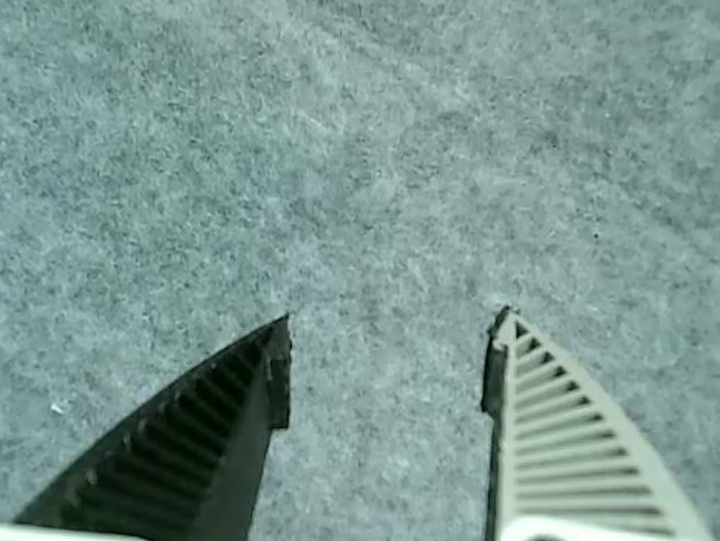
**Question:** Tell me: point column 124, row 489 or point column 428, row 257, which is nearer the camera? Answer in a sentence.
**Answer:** Point column 124, row 489 sits closer.

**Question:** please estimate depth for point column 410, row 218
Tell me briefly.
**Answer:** About 17.6 cm from the camera.

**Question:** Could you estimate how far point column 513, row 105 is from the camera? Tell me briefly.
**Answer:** Estimated at 18.1 cm.

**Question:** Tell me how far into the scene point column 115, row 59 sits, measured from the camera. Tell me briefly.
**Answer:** Estimated at 17.5 cm.

